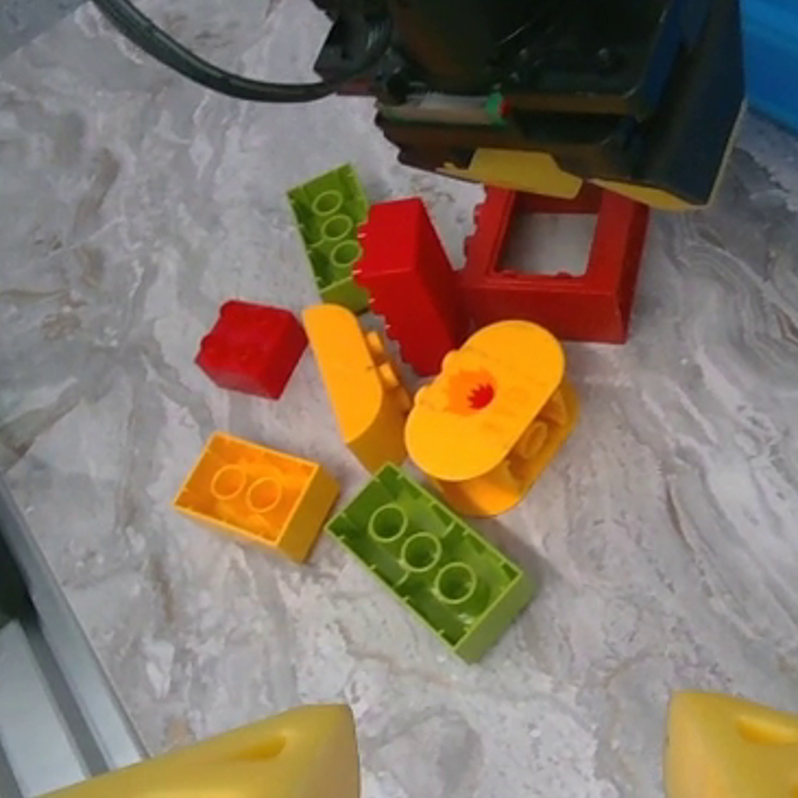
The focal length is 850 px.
1. From the camera's view, if the gripper moved a little leftward, would the space between it and the lime green brick seen at column 330, row 206 get smaller or larger?
A: larger
B: smaller
B
2. In a coordinate system for this image where y increases upward, would the red block seen at column 251, row 349 get a lower y value than the lime green brick seen at column 330, row 206?
A: no
B: yes
B
3. Which direction in the picture, right or left, would the red block seen at column 251, row 349 travel if it were pushed directly toward the gripper?
A: right
B: left
A
